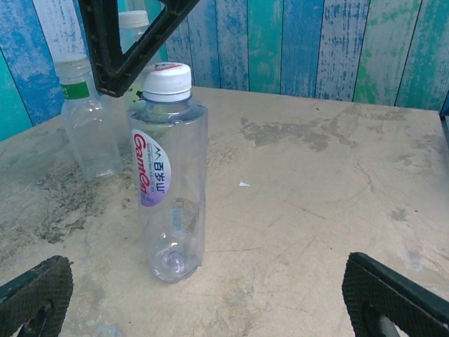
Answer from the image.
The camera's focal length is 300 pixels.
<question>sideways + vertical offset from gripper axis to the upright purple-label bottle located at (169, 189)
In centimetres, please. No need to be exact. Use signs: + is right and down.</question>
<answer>-3, 4</answer>
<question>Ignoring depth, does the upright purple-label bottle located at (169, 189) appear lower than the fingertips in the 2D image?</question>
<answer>No.</answer>
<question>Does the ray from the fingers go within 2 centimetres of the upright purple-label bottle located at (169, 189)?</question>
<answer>No.</answer>
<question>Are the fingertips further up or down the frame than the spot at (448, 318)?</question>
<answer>Up.</answer>
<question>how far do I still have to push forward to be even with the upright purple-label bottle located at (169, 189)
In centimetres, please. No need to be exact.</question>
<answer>11</answer>
